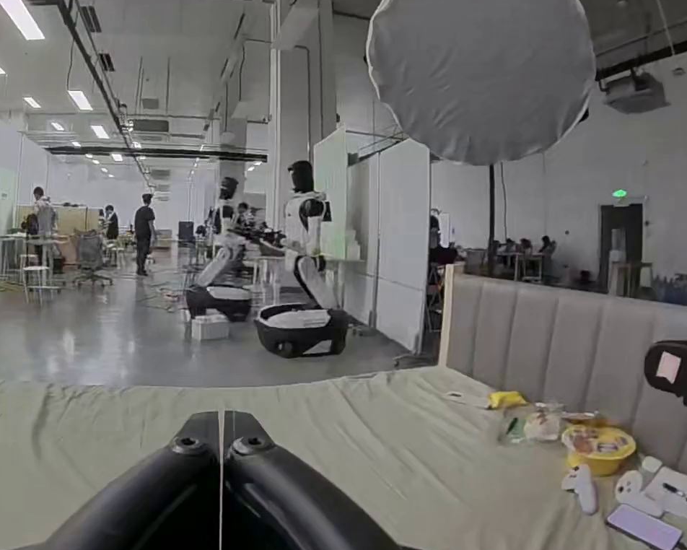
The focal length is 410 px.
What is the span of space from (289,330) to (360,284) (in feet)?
4.841

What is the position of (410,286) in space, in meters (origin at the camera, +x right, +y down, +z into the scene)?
(0.556, 0.095, 3.422)

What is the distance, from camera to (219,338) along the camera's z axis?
11.845ft

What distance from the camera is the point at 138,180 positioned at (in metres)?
6.839

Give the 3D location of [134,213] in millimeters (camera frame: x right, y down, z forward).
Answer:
(-3793, -1120, 6766)

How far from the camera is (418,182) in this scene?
3.245 metres

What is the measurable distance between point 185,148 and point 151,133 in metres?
0.757

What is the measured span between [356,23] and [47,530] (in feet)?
27.102

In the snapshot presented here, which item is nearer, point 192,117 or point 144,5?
point 144,5

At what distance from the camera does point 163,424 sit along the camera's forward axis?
89.5 cm

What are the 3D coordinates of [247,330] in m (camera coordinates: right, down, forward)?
(-0.916, 0.556, 3.928)

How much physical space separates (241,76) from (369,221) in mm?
5004

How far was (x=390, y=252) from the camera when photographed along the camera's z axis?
12.393ft

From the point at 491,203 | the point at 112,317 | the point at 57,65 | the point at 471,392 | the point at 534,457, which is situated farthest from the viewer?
the point at 57,65

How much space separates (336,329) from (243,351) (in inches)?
30.82

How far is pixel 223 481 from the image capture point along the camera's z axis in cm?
9.0

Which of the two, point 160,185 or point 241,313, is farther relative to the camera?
point 160,185

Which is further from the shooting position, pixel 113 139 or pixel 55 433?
pixel 113 139

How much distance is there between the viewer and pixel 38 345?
2.710m

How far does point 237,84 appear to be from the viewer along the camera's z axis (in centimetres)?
741.1

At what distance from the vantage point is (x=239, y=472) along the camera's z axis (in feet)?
0.289

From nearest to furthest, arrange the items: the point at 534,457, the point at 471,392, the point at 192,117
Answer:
1. the point at 534,457
2. the point at 471,392
3. the point at 192,117

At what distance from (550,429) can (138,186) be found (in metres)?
7.601
